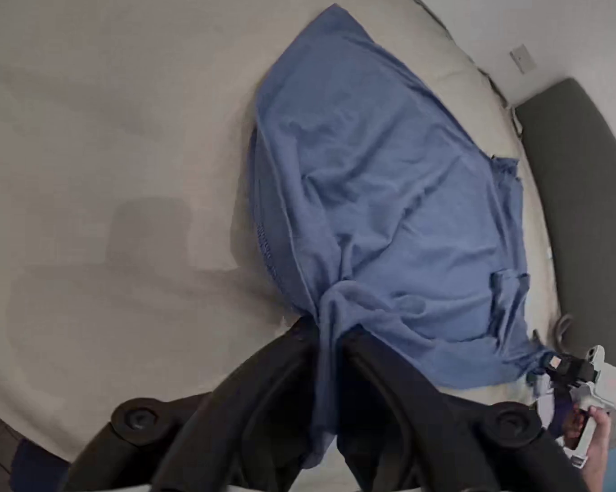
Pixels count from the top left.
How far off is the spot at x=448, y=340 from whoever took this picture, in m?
0.261 m.
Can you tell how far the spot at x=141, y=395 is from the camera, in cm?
12.4 cm or so.
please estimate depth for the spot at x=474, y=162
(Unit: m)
Looks like 0.402 m.
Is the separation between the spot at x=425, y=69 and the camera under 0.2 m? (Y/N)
N
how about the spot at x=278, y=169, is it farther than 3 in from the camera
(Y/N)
Y
